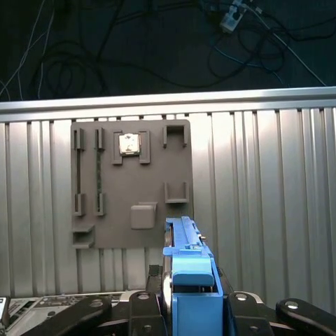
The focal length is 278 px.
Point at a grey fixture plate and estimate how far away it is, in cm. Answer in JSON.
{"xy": [131, 183], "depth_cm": 47.5}
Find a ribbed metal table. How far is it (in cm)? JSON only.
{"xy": [276, 182], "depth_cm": 48.3}
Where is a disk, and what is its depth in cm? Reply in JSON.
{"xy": [186, 269], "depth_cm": 11.9}
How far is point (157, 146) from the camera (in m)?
0.478
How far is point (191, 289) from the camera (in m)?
0.118
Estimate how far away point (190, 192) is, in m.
0.478
